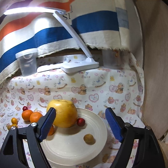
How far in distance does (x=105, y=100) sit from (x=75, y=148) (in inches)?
7.22

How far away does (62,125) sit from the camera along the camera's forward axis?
0.176 metres

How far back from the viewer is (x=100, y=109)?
0.882ft

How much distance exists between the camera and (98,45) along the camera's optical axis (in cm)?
20.8

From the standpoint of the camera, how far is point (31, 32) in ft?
0.806

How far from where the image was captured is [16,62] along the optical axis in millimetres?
256

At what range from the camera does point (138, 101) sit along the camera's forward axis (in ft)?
0.854

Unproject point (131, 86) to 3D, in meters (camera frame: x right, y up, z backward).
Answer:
(0.182, -0.007, -0.262)

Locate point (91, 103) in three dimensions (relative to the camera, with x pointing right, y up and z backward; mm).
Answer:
(27, -69, -279)

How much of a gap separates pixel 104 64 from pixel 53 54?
0.795ft

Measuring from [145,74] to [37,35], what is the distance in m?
0.443

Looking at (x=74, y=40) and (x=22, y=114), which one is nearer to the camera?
(x=22, y=114)

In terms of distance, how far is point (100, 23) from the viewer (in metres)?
0.167

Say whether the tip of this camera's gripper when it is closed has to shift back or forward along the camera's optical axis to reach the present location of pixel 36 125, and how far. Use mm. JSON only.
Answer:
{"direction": "back", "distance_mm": 64}

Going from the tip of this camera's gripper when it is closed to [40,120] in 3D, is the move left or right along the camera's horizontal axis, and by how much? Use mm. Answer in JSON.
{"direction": "left", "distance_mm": 45}

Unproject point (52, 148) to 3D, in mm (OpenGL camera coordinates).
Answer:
(-77, -161, -137)

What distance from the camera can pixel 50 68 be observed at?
300mm

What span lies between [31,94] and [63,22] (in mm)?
302

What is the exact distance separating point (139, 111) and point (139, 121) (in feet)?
0.143

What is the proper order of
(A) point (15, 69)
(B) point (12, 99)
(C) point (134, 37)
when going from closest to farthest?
(C) point (134, 37) < (A) point (15, 69) < (B) point (12, 99)

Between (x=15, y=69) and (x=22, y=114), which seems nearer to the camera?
(x=22, y=114)

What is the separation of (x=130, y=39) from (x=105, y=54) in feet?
0.401

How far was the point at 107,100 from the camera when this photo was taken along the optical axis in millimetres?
263

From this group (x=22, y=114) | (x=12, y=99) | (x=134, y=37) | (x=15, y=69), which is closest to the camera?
(x=22, y=114)

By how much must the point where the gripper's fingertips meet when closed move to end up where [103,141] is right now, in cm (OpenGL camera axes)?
(5.1, -9.3, -2.0)

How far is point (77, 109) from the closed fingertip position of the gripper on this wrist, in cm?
14.3
